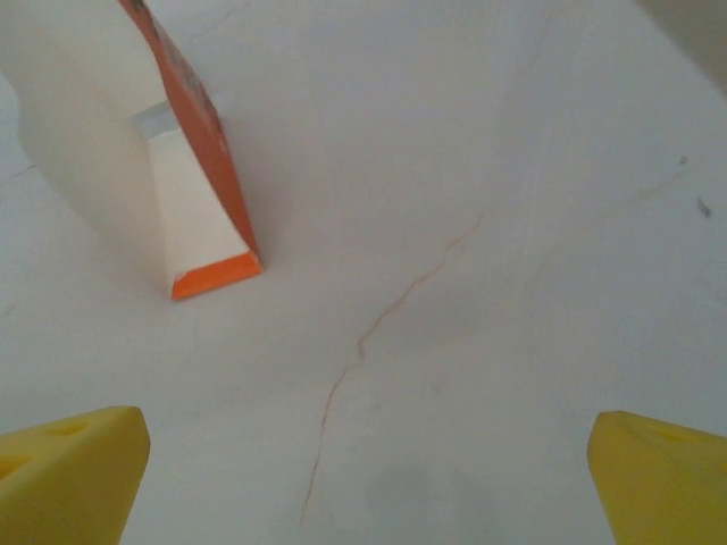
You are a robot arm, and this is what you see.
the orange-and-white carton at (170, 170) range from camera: 283 millimeters
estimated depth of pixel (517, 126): 287 millimeters
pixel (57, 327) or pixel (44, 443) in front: pixel (44, 443)
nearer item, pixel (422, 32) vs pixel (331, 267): pixel (331, 267)
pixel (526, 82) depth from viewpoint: 303 millimeters
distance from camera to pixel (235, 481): 203 millimeters
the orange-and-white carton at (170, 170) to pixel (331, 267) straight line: 126 millimeters
